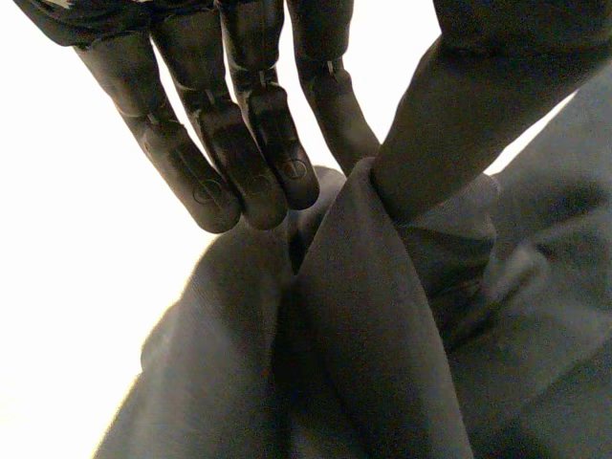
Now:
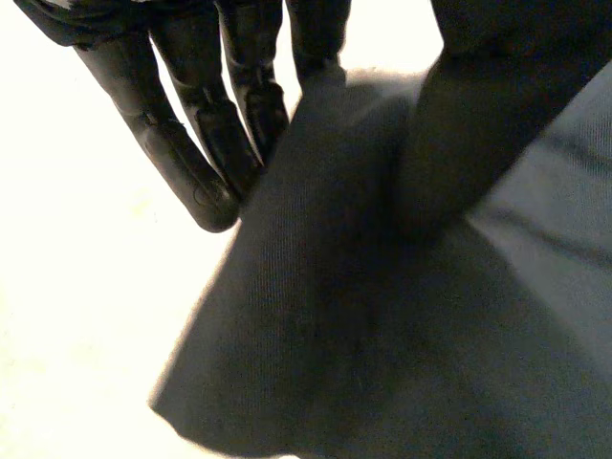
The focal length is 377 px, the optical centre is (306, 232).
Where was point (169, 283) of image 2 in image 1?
[32, 179]
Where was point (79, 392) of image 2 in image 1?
out of view
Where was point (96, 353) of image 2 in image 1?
out of view
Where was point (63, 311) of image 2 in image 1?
out of view
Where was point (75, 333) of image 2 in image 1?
out of view
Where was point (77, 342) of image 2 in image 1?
out of view
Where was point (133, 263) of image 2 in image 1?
out of view
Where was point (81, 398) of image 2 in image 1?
out of view
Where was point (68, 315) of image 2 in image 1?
out of view
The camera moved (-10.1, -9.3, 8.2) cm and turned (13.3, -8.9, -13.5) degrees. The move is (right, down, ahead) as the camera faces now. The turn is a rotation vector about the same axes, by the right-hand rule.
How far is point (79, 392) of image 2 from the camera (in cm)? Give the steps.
In image 1: out of view, so can't triangulate
Depth ≈ 47.7 cm
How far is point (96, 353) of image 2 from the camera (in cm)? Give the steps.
In image 1: out of view, so can't triangulate
Depth ≈ 48.0 cm
